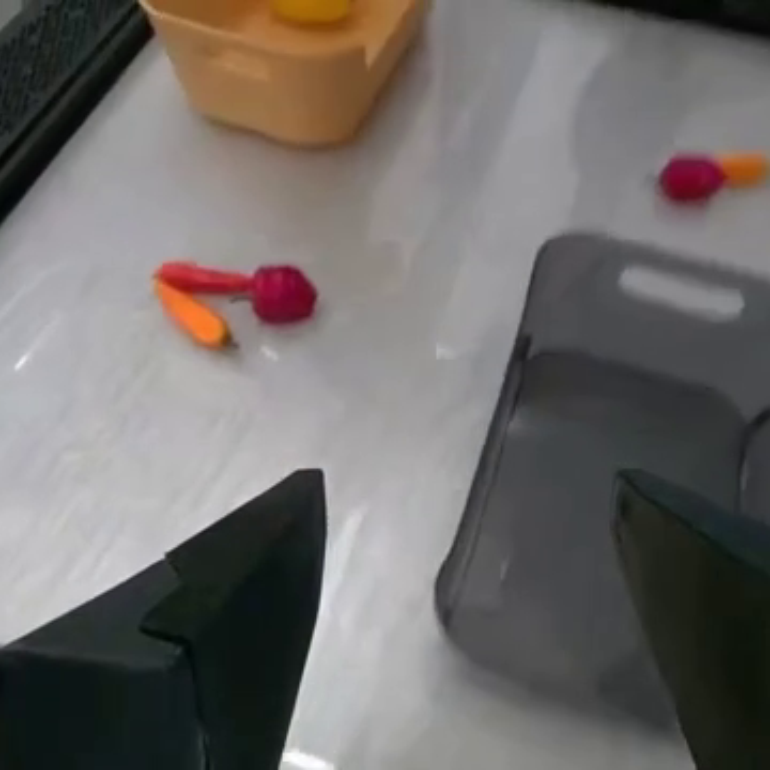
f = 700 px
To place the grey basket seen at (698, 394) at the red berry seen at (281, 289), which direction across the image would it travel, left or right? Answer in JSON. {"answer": "left"}
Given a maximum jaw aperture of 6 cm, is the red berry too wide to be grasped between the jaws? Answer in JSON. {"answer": false}
